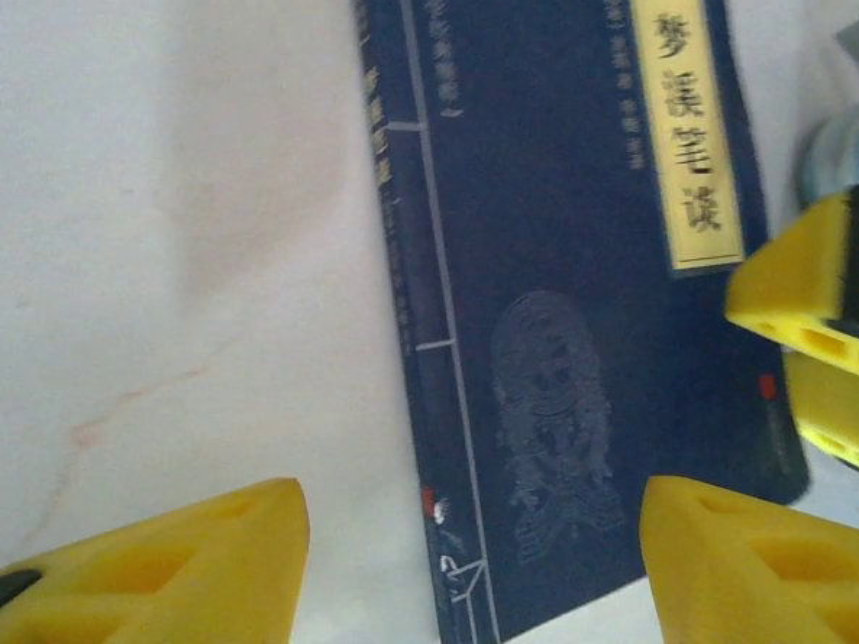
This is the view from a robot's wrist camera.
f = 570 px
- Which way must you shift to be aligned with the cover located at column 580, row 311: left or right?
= right
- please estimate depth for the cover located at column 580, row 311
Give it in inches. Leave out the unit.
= 6
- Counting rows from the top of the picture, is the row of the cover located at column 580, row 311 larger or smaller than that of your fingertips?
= smaller
